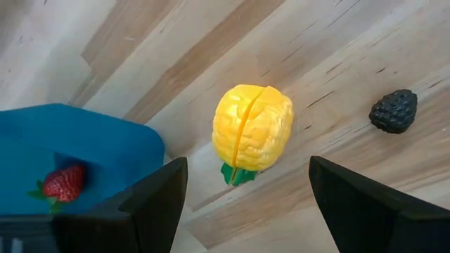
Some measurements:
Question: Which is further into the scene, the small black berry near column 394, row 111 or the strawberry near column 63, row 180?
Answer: strawberry

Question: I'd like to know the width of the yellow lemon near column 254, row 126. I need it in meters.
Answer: 0.045

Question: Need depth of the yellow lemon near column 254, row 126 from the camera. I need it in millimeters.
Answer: 123

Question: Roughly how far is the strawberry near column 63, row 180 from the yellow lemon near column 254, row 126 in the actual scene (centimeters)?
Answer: 17.7

